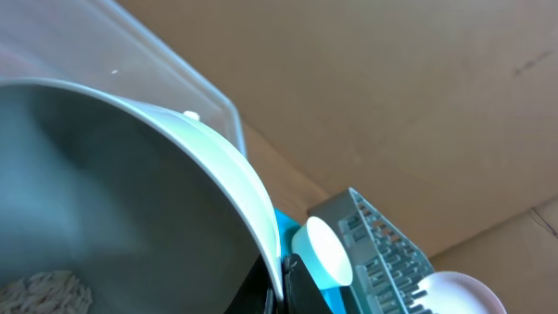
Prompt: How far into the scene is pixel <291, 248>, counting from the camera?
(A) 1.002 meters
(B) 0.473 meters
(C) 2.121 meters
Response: B

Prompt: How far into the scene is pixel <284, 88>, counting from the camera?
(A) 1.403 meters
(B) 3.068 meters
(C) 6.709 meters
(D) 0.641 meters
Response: D

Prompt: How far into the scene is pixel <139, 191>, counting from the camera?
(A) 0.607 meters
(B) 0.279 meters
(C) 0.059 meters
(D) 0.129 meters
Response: D

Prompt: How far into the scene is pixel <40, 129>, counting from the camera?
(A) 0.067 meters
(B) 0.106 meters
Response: B

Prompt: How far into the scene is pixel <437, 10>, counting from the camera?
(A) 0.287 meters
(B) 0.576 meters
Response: B

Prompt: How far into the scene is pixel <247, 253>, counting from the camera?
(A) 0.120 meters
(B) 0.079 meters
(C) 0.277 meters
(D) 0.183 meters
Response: A

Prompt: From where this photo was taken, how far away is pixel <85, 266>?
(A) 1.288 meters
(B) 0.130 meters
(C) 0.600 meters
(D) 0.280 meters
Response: B

